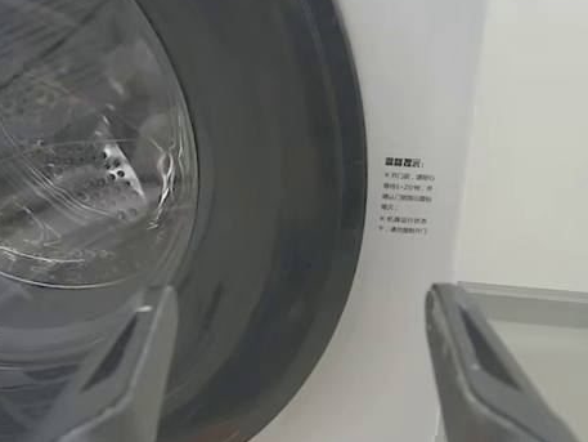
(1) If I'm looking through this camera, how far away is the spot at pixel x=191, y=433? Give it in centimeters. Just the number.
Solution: 41.1
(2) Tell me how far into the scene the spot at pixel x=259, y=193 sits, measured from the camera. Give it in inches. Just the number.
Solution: 14.4
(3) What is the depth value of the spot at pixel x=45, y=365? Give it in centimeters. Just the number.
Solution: 42.7
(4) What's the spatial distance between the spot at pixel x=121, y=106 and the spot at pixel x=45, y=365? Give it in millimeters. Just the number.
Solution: 178
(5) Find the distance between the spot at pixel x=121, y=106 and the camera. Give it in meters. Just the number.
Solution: 0.410
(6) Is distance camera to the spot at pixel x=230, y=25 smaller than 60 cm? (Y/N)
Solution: Y.
